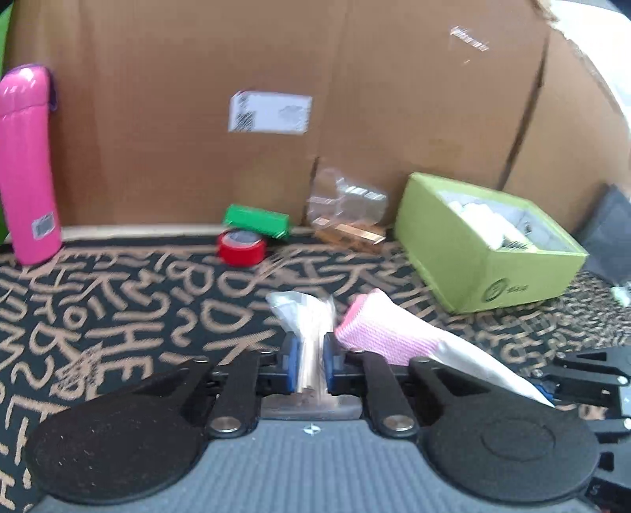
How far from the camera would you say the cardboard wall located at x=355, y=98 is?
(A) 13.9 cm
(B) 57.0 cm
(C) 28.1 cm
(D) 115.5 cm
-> C
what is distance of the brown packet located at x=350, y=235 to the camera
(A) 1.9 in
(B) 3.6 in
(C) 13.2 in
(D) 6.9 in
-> C
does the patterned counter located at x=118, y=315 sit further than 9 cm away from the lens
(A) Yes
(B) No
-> A
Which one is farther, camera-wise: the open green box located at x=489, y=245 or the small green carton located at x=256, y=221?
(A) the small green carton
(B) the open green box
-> A
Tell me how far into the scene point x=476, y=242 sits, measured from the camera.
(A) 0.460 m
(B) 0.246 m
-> B
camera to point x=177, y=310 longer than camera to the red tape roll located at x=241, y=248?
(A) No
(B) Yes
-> A
